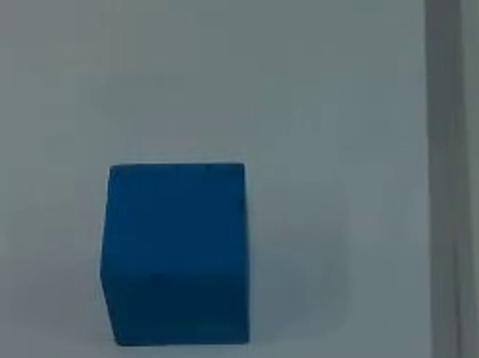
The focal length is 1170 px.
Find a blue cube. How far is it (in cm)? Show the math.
Location: (177, 253)
Edges: (173, 163), (176, 342)
Apparent span = √((176 − 173)² + (342 − 163)²) = 179 px
Real span ≈ 6.5 cm
Depth = focal length × real span ÷ apparent span = 1170 × 6.5 ÷ 179 = 42.5 cm
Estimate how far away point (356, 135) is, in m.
0.491
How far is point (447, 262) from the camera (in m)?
0.450
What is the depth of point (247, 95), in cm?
50.9
